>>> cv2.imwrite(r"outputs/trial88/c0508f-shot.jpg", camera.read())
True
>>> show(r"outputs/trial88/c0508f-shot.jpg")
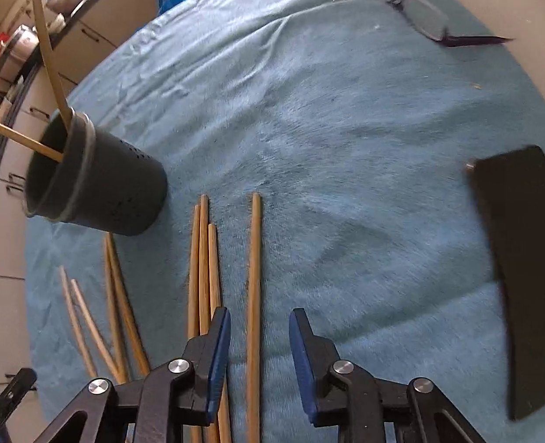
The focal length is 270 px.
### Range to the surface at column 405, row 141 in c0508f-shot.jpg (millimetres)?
150 millimetres from the camera.

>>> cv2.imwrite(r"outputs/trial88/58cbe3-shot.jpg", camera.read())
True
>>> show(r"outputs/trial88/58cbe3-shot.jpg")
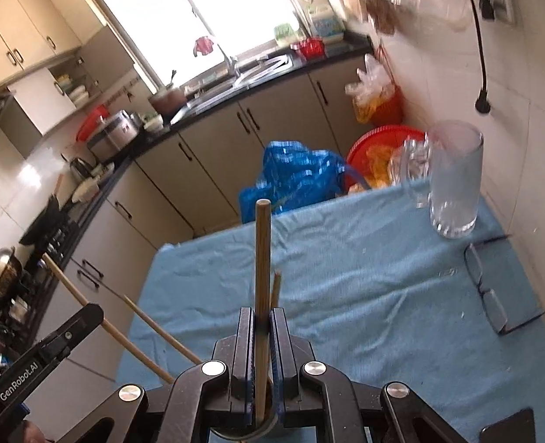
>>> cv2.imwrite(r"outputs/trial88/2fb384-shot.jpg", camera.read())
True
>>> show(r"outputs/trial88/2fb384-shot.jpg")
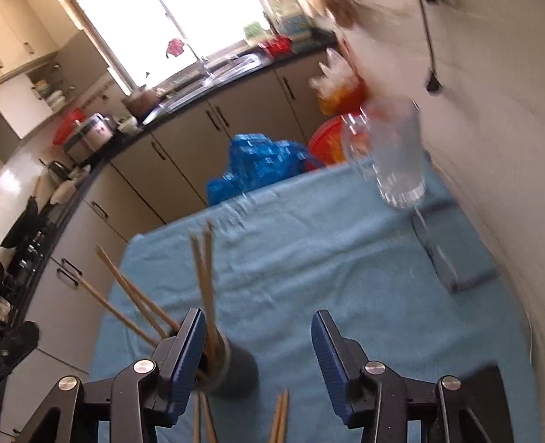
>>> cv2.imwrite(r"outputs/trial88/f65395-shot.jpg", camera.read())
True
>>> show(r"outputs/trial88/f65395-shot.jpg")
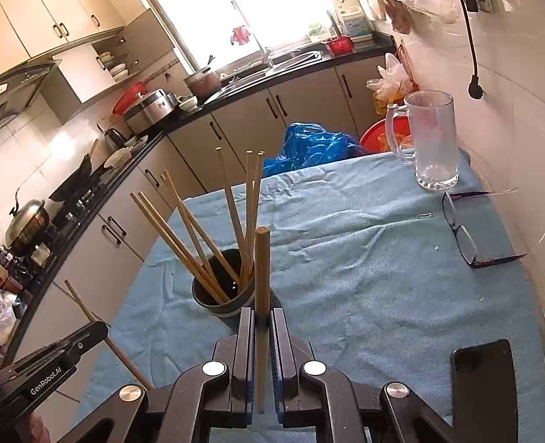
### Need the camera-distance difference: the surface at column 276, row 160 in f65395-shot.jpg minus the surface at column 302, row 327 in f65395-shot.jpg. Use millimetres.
The surface at column 276, row 160 in f65395-shot.jpg sits 588 millimetres further back.

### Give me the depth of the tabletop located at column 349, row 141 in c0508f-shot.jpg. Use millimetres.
Around 164 millimetres.

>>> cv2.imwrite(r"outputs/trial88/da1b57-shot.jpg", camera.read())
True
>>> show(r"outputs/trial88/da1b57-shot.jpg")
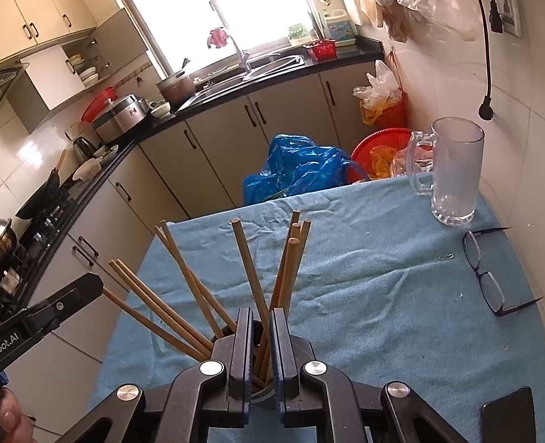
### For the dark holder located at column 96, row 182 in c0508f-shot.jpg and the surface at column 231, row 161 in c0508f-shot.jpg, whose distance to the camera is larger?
The surface at column 231, row 161 in c0508f-shot.jpg is farther.

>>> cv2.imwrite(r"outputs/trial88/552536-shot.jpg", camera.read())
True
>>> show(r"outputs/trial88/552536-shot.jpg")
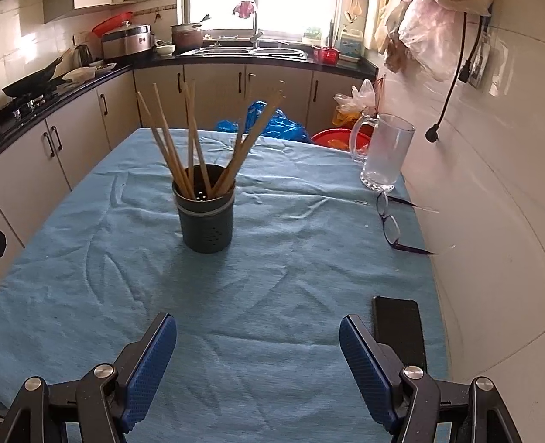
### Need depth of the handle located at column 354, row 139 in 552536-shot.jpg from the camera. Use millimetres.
About 526 millimetres from the camera.

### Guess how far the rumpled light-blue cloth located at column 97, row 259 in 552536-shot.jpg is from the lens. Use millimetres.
The depth is 338 millimetres.

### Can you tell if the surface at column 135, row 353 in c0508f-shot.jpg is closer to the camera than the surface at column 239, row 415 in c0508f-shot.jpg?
no

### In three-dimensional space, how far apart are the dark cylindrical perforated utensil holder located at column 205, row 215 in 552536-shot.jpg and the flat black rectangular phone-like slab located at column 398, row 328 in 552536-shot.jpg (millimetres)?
Roughly 286 millimetres.

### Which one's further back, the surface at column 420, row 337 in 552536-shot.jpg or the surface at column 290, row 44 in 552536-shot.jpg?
The surface at column 290, row 44 in 552536-shot.jpg is the farther one.

